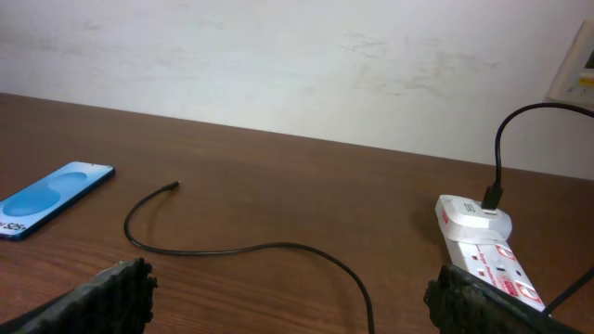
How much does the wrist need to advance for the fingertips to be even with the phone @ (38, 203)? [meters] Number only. 0.24
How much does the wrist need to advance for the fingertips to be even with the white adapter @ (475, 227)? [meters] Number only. 0.20
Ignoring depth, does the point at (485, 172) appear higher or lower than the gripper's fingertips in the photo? higher
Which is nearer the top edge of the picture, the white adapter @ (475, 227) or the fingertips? the white adapter @ (475, 227)
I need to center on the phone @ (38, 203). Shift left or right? left
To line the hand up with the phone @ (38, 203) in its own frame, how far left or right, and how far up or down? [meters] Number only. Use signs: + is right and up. -0.32, -0.12
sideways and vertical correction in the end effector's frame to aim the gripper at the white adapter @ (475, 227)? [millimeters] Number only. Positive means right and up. 198, -128
